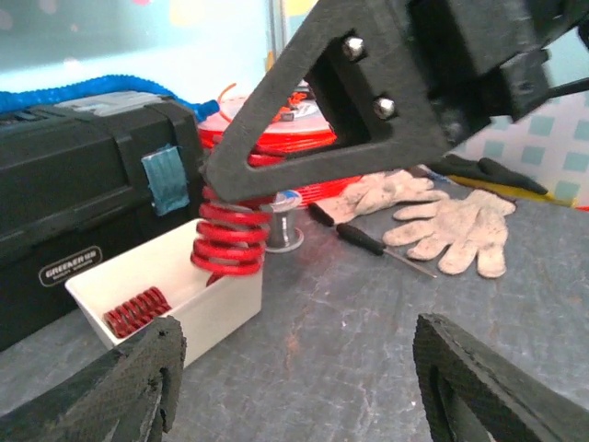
Input: which is deeper the spot at (50, 175) or the spot at (129, 188)
Output: spot at (129, 188)
Input: Looking at this photo, would you say the spot at (567, 315) is nearer to the camera than the spot at (309, 428)? (yes/no)
Output: No.
Input: quick check: the spot at (290, 388) or the spot at (410, 118) closer to cam?
Output: spot at (410, 118)
Input: Distance of the spot at (567, 315) relative to the spot at (129, 188)? In cm, please. Leave out the unit.
Output: 48.4
Input: How far into the scene is the spot at (360, 385), counting from the camera? In cm, please. Leave out the unit.
Output: 29.7
